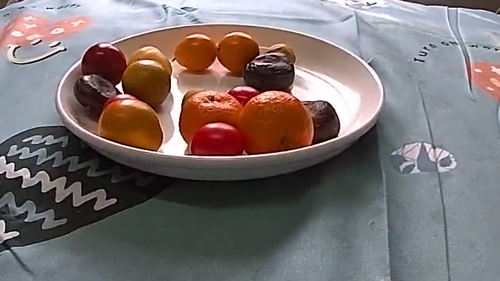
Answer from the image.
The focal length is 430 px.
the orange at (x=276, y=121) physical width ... 4 cm
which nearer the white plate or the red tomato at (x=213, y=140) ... The red tomato
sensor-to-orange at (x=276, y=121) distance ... 24 cm
